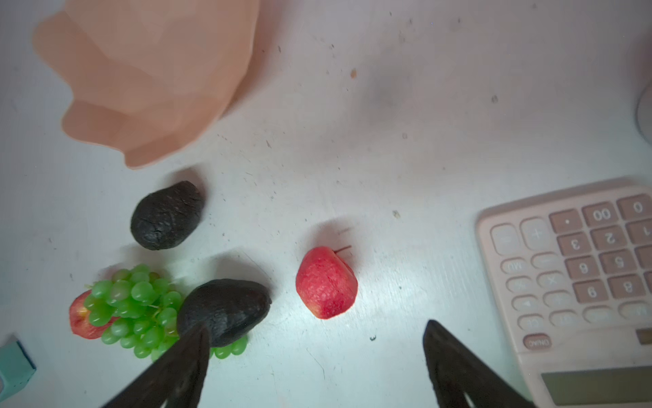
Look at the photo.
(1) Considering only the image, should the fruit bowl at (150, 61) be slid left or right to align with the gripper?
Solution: right
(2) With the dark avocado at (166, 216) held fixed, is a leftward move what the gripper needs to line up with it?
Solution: yep
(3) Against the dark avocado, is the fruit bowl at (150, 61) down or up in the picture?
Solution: up
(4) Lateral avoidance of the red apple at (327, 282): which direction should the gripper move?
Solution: left
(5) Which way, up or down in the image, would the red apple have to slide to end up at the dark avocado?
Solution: up
